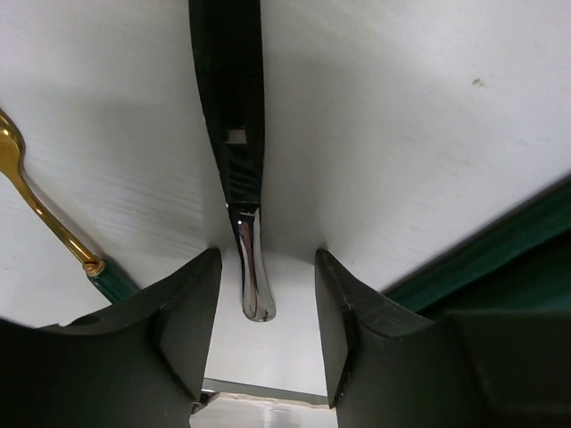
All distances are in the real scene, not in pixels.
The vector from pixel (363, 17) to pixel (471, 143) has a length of fifty millimetres.
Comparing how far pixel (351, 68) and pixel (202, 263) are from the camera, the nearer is pixel (351, 68).
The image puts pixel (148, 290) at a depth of ninety-six millimetres.
